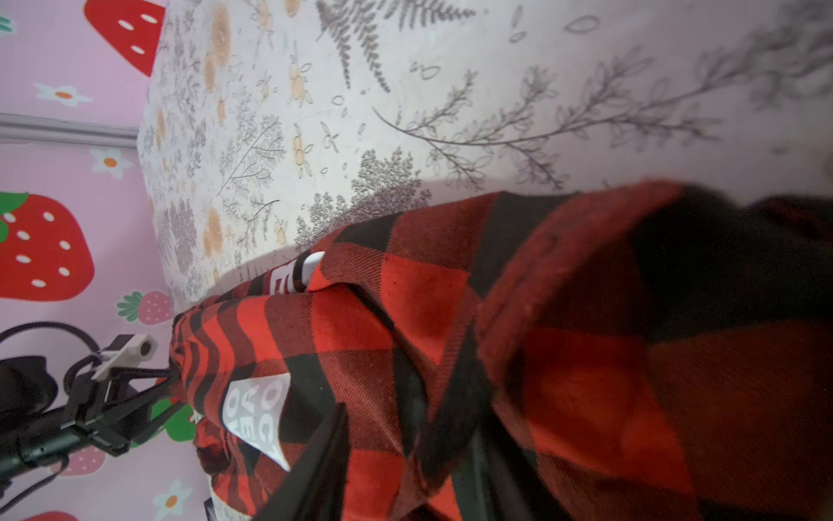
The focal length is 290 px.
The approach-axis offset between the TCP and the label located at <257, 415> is 2 inches.
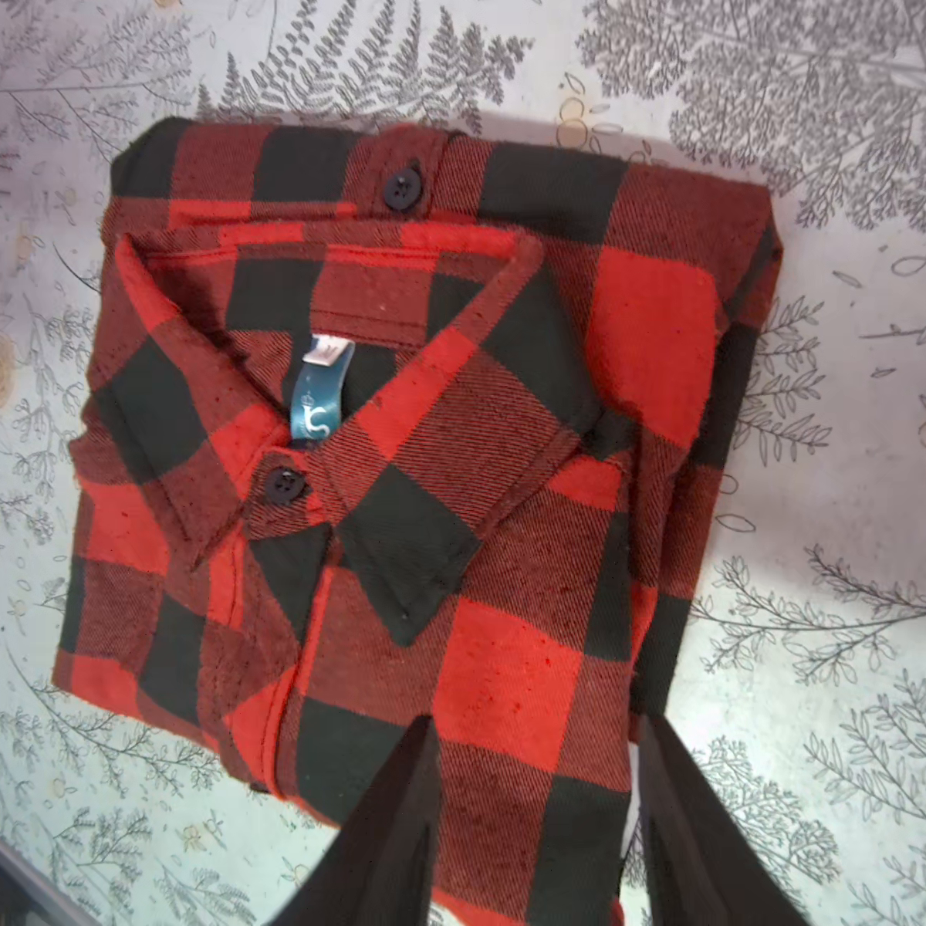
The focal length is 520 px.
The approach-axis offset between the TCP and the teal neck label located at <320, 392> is 4 inches.
